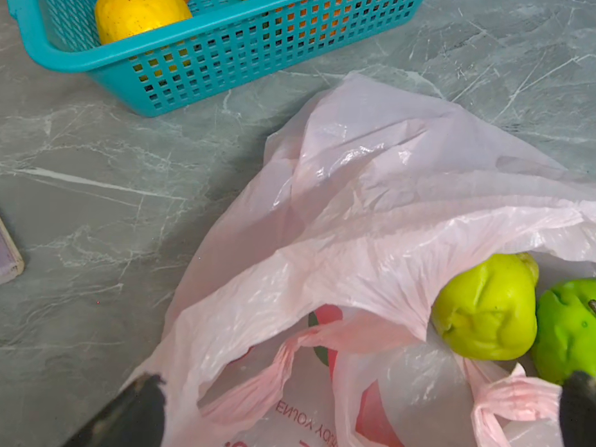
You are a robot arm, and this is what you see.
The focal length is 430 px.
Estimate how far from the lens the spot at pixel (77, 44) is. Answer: About 0.338 metres from the camera.
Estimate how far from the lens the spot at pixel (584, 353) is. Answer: About 0.231 metres from the camera.
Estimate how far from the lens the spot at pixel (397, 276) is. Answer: About 0.168 metres from the camera.
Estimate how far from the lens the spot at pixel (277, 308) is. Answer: About 0.170 metres from the camera.
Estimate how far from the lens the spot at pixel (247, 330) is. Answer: About 0.169 metres from the camera.
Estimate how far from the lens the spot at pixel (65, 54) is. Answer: About 0.278 metres from the camera.
